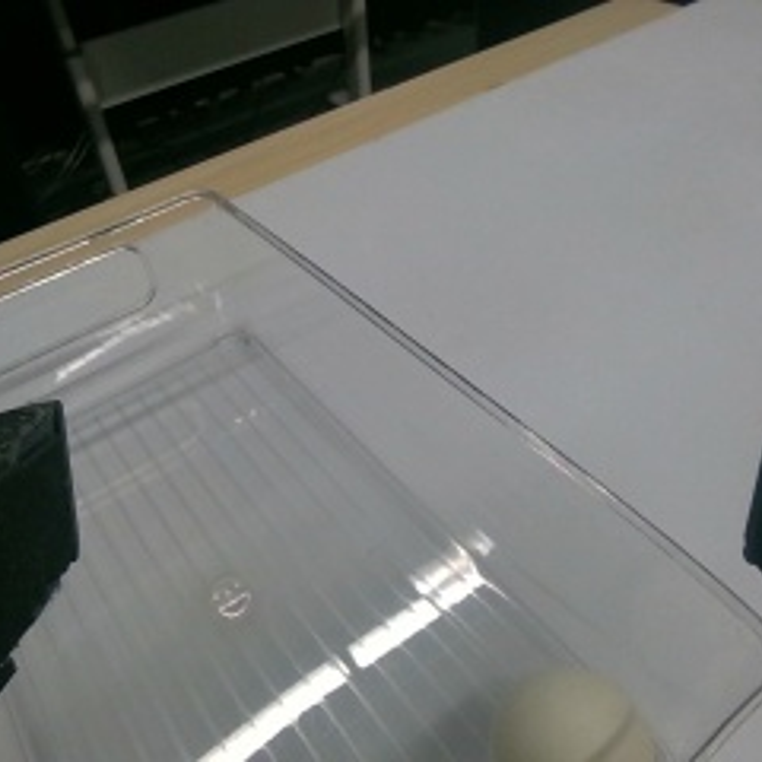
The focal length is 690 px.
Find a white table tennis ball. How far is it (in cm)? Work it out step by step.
Pixel: (566, 722)
Edges: (500, 715), (636, 715)
Apparent span = 636 - 500 = 136 px
Physical span ≈ 3.3 cm
Depth = focal length × physical span / apparent span = 690 × 3.3 / 136 = 16.7 cm
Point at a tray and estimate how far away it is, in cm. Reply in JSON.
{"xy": [360, 560], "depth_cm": 24.7}
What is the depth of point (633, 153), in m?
0.430
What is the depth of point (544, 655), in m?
0.219
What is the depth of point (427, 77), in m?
0.576
